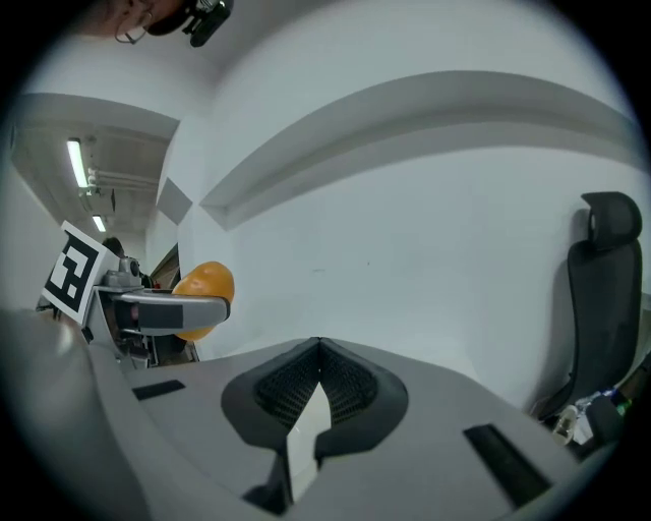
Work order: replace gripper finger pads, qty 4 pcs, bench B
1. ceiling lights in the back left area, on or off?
On
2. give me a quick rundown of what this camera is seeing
Fisheye view of a white-walled room, with a grey surface and dark ribbed gripper fingers at the bottom. On the left there's a rounded orange object, a black and white marker board and an opening to another area. An office chair and some clutter are on the right, and part of a person's face shows at the top left.
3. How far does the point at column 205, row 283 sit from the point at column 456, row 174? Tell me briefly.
Straight line: 56.5 centimeters.
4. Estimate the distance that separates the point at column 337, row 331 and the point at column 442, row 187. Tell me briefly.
I'd say 54.8 centimeters.
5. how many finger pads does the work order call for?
4 pcs
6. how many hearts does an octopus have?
Three
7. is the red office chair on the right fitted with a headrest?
It has a headrest, but the chair is black, not red.
